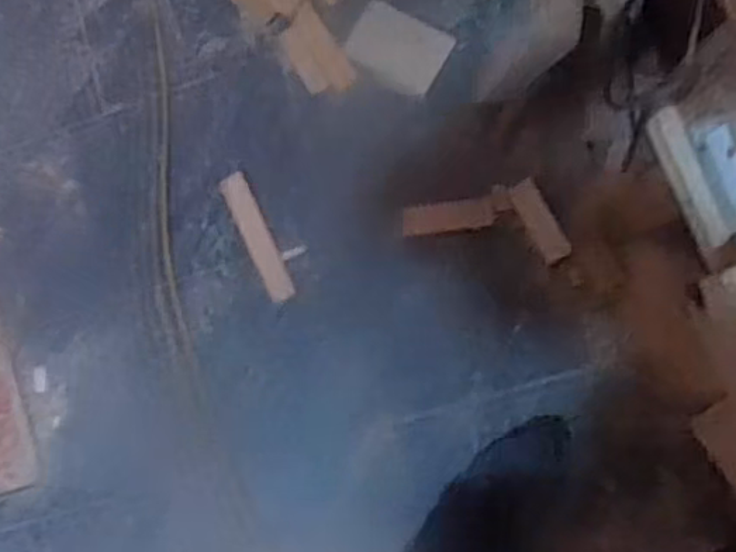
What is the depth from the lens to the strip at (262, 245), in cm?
128.2
